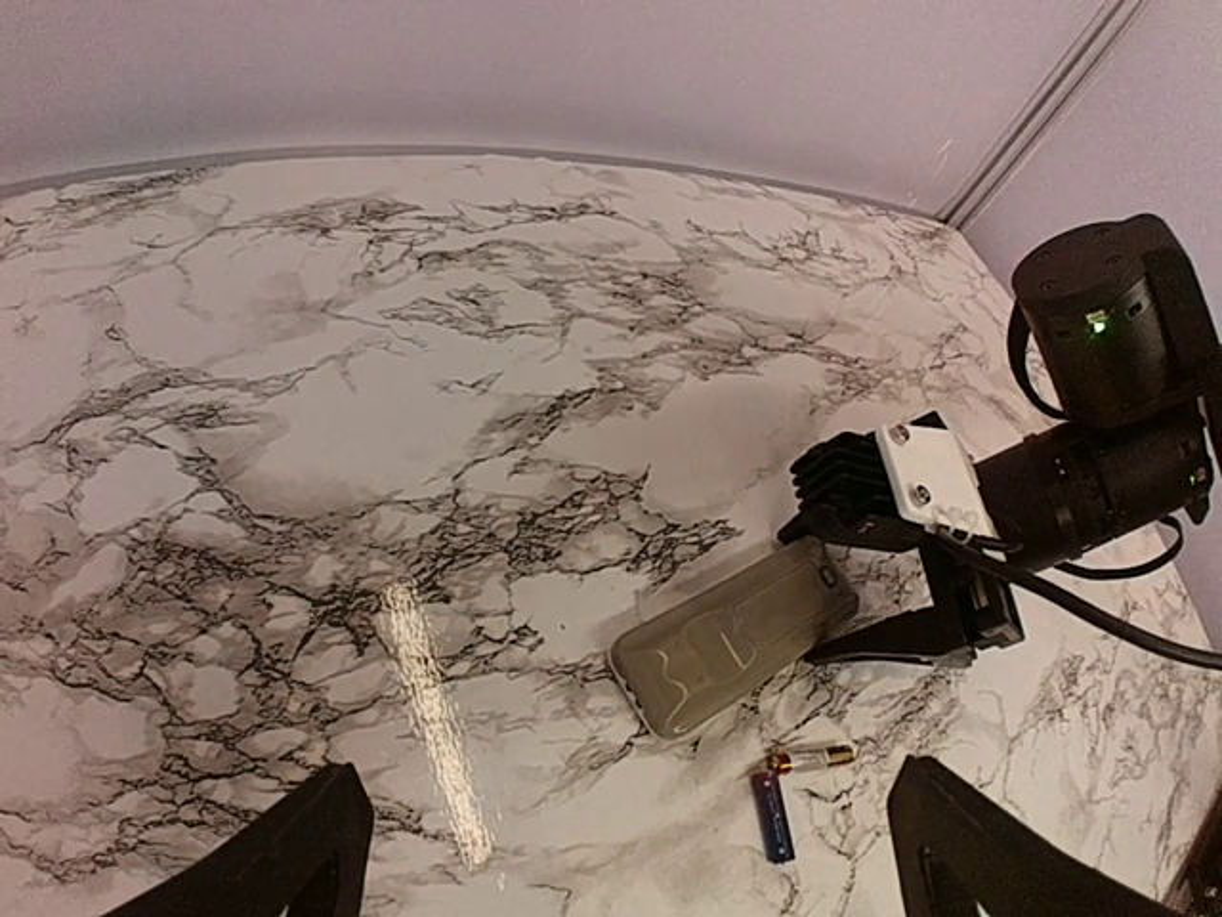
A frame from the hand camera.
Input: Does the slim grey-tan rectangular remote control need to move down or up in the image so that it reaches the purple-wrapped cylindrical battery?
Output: down
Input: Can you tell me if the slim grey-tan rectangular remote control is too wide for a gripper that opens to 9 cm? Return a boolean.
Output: false
